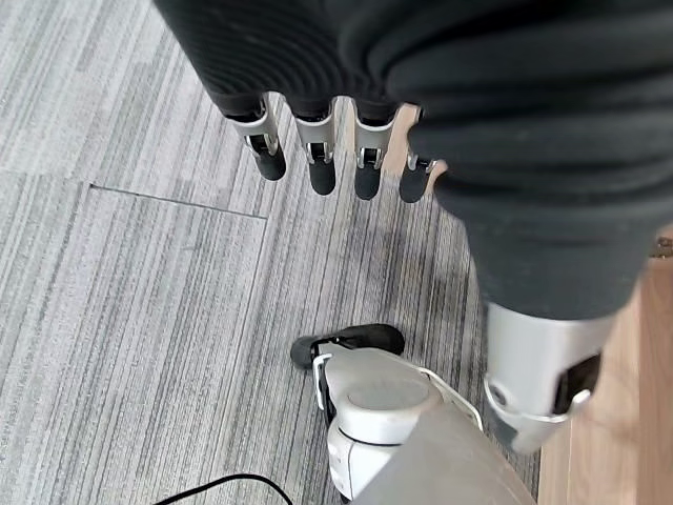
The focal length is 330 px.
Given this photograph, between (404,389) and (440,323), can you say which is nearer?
(404,389)

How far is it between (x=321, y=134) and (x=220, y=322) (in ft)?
1.55

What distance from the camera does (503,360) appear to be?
7.8cm

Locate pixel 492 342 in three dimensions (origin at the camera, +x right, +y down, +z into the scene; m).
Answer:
(0.036, 0.017, 0.079)

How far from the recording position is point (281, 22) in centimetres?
6.0

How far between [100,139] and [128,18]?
26.5 cm

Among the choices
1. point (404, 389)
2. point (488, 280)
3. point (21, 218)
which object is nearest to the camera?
point (488, 280)

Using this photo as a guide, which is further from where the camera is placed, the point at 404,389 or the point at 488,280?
the point at 404,389

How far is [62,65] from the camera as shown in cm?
62.1

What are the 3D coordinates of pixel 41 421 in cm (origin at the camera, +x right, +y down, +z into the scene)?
(-47.5, 23.8, 51.4)

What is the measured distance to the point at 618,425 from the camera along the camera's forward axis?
488 millimetres

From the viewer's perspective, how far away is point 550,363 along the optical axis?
0.227 ft

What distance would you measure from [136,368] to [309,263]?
328 millimetres

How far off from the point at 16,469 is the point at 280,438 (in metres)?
0.41

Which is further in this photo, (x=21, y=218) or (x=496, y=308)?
(x=21, y=218)

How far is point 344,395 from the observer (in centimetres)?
22.2

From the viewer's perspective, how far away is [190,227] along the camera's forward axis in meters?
0.57

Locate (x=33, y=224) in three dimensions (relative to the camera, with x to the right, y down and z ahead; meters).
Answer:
(-0.535, -0.080, 0.566)

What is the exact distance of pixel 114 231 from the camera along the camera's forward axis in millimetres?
569

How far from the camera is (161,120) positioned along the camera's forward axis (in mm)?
607

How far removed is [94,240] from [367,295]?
47.9 centimetres

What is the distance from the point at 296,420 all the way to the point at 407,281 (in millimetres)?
295

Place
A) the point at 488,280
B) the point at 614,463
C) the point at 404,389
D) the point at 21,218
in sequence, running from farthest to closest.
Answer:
the point at 21,218
the point at 614,463
the point at 404,389
the point at 488,280
